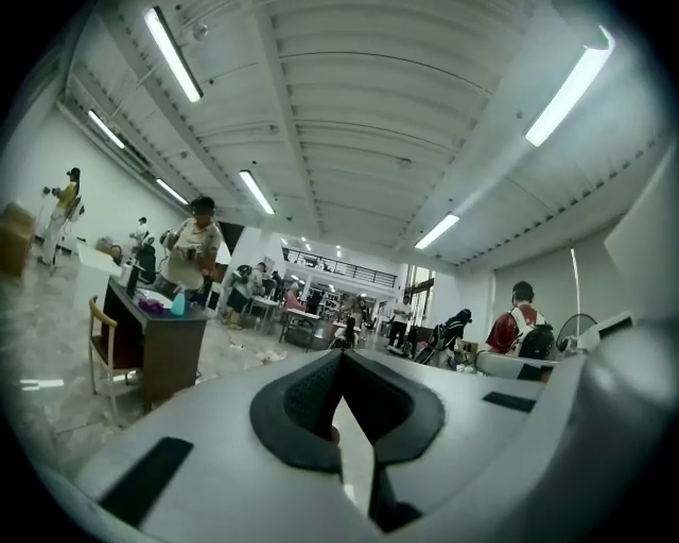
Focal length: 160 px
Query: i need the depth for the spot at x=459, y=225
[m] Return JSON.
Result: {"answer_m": 2.340}
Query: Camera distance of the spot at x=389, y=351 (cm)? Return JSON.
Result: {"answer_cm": 390.1}
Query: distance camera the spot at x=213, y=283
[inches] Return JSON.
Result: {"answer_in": 128.5}
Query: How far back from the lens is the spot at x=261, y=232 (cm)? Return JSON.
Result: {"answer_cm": 417.9}
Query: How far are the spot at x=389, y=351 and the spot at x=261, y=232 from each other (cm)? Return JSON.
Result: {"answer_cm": 477.0}
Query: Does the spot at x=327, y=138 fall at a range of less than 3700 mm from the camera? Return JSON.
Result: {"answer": true}
